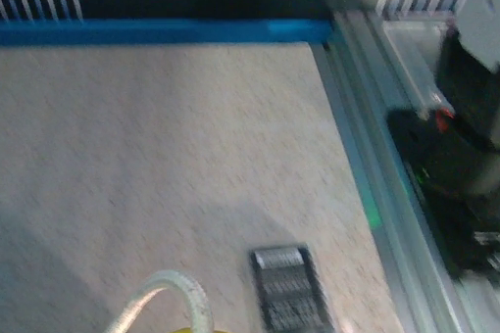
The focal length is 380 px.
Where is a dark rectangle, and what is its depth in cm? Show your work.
Position in the image: (292, 303)
Edges: (260, 306), (320, 289)
Apparent size = √((320 − 260)² + (306 − 289)²) = 62 px
Actual size ≈ 4.8 cm
Distance = focal length × actual size ÷ apparent size = 380 × 4.8 ÷ 62 = 29.4 cm
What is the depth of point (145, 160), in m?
0.380
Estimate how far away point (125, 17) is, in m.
0.551
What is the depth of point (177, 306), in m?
0.289
